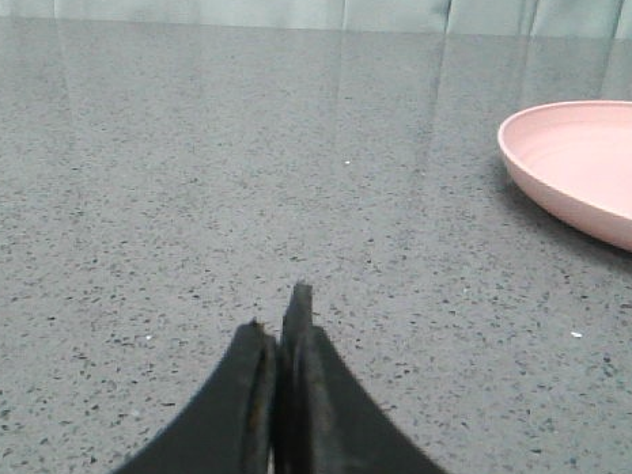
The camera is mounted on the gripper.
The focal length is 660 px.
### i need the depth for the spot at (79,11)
725 mm

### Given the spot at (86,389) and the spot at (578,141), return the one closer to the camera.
The spot at (86,389)

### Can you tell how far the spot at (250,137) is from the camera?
429 mm

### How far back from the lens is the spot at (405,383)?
227 mm

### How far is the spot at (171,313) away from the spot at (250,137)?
198 mm

